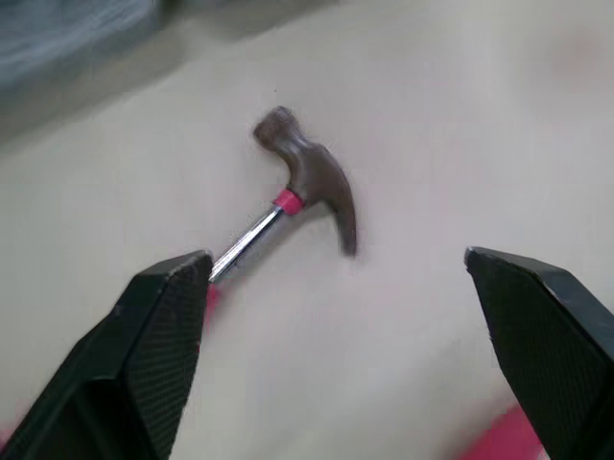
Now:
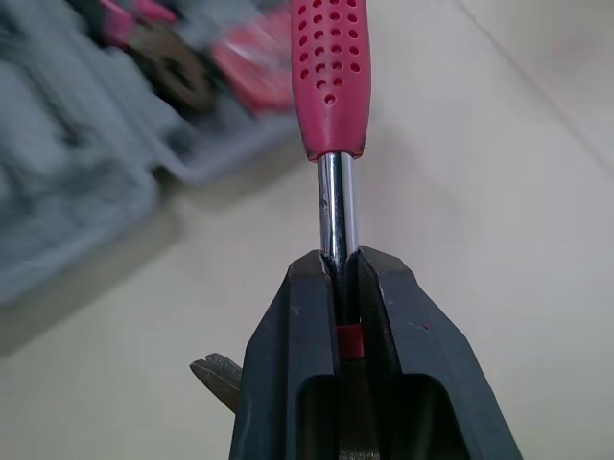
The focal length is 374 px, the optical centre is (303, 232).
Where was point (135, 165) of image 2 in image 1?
out of view
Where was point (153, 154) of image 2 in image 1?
out of view
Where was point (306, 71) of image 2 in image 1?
moved
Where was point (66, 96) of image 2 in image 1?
out of view
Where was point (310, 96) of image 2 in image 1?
moved
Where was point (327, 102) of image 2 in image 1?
moved
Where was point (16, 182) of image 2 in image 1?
out of view
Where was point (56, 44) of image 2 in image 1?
out of view
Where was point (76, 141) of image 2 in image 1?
out of view
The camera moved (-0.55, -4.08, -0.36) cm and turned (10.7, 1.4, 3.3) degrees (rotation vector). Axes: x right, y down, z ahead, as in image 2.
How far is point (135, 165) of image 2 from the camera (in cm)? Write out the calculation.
In image 1: out of view, so can't triangulate
Estimated depth: about 17.1 cm
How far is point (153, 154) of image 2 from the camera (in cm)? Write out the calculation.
In image 1: out of view, so can't triangulate
Estimated depth: about 17.4 cm
